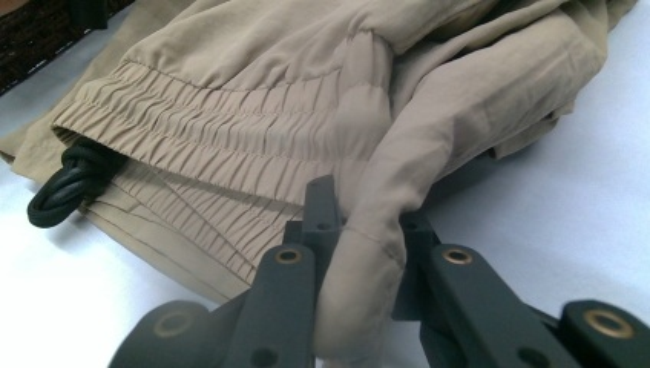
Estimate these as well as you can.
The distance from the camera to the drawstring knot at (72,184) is 6.9 inches.
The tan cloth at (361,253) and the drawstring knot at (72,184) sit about 7.0 inches from each other.
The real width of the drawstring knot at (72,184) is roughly 0.9 inches.
